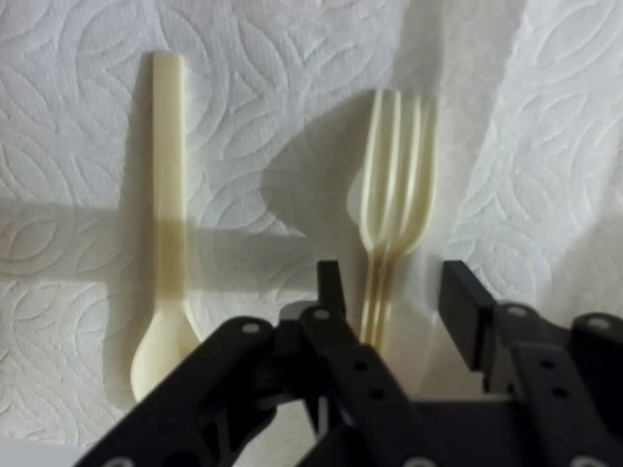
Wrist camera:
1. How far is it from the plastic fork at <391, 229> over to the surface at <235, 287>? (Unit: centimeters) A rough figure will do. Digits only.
6
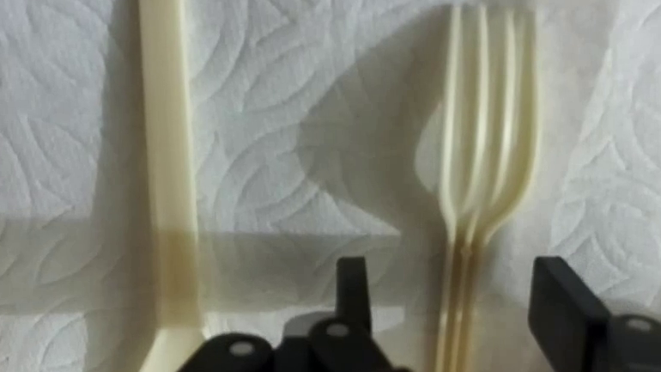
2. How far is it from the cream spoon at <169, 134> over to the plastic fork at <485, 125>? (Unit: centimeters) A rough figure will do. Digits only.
8
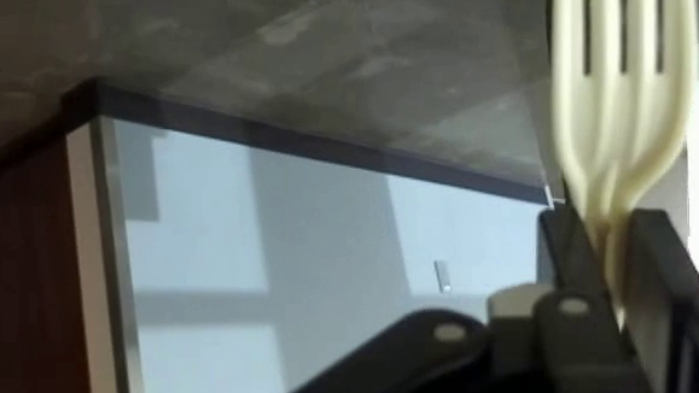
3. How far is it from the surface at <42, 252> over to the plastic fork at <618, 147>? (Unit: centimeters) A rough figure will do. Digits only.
220
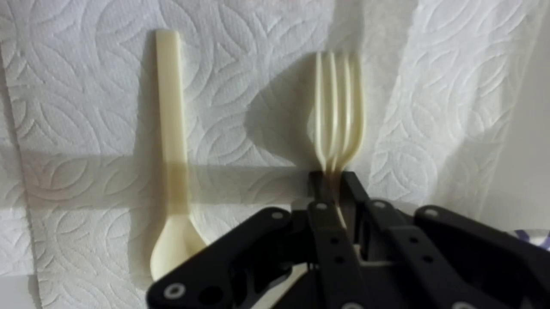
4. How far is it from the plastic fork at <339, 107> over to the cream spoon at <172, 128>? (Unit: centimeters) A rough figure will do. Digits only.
8
